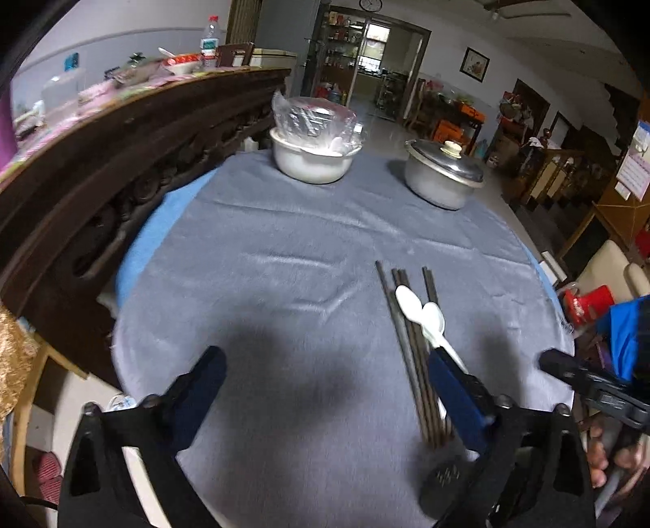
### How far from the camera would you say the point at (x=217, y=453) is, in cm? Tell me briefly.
From where the picture was taken, the point at (x=217, y=453) is about 16.7 centimetres away.

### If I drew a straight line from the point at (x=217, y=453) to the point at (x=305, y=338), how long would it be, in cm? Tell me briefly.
distance from the point at (x=217, y=453) to the point at (x=305, y=338) is roughly 15.2 centimetres

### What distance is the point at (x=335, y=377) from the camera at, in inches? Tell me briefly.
The z-distance from the camera to the point at (x=335, y=377) is 9.4 inches.

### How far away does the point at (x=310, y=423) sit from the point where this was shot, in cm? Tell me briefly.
The point at (x=310, y=423) is at a depth of 20.4 centimetres.

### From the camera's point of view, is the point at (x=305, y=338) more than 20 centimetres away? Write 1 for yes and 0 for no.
1

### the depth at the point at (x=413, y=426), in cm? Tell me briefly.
The point at (x=413, y=426) sits 21.5 centimetres from the camera.

